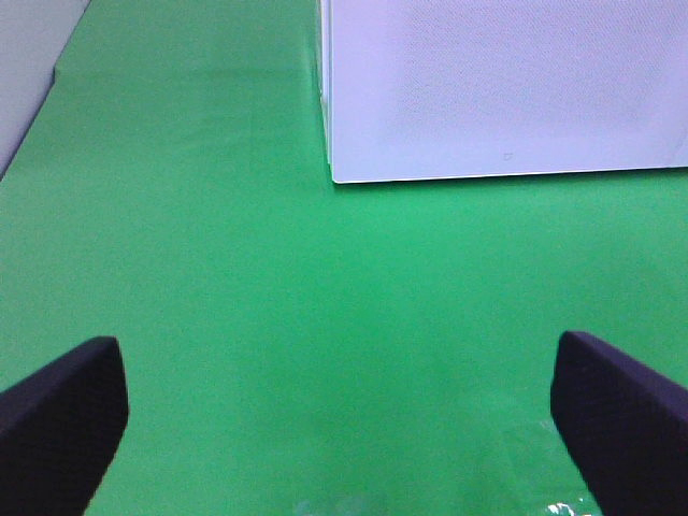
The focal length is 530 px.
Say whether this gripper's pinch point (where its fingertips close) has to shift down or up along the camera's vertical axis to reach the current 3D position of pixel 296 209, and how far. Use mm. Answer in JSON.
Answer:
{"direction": "up", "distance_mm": 58}

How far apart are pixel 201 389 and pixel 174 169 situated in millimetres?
280

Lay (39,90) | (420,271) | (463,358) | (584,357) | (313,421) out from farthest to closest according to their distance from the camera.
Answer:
(39,90) > (420,271) > (463,358) > (313,421) > (584,357)

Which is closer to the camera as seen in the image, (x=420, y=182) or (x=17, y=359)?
(x=17, y=359)

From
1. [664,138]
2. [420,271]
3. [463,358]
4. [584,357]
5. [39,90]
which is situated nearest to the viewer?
[584,357]

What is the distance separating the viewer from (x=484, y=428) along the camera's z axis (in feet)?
1.26

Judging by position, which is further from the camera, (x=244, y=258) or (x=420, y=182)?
(x=420, y=182)

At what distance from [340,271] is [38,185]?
1.145 feet

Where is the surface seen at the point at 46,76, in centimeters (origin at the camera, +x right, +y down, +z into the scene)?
(-40.5, -21.6, 73.5)

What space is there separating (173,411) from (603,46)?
0.46 m

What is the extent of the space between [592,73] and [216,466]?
44.7 centimetres

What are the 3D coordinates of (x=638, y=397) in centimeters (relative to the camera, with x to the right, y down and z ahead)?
(5.1, 2.8, 9.2)

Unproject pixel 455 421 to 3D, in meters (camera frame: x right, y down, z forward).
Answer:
(0.082, 0.136, 0.388)

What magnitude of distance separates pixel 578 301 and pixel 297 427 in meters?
0.26

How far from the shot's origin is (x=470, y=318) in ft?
1.48

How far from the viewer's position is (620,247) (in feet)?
1.65

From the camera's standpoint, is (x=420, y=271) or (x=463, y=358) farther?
(x=420, y=271)

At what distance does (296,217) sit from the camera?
1.768 ft

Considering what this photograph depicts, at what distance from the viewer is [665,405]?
8.6 cm

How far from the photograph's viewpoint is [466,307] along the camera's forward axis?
45.8 cm

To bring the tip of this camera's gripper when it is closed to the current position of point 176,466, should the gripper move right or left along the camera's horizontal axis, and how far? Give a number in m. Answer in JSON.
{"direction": "left", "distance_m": 0.114}

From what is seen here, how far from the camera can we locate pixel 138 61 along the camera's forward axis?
0.76m

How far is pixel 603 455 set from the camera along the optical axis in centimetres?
10.3

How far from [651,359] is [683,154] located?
24.9 cm

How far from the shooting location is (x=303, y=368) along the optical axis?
42.0 centimetres

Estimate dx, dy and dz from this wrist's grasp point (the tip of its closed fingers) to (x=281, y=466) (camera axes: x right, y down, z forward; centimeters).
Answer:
(-4.2, 12.8, 24.7)

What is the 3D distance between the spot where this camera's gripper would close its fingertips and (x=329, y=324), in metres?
0.33
